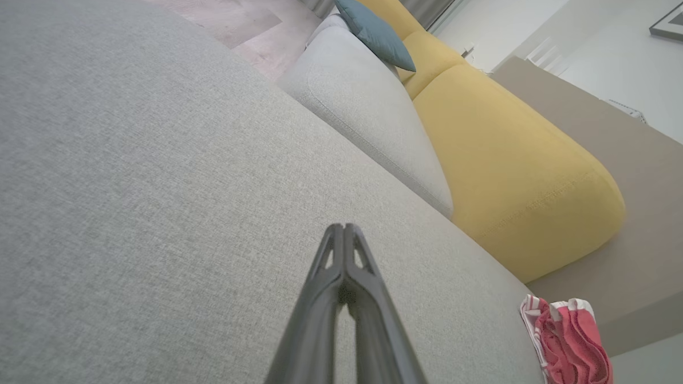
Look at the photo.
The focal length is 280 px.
Operator: Of the garment @ column 572, row 350 and the mustard-yellow upholstered seat @ column 508, row 173, which is a longer way from the camera?
Robot: mustard-yellow upholstered seat
Operator: how far away is the spot at column 226, row 348 from the camera in this shot
(Unit: centimetres) Leave out the unit.
Robot: 15.1
Operator: What's the spatial distance between the mustard-yellow upholstered seat @ column 508, row 173 and the garment @ column 572, row 350? (Unit: centimetres) Leave out the unit.
Robot: 51.8
Operator: What depth does the camera see the spot at column 520, row 9 at? (Unit: centimetres) Leave out the unit.
Robot: 187.0
Operator: how far away is the spot at column 217, row 261 from the spot at column 430, row 236
(Unit: centimetres) Leave out the unit.
Robot: 31.5
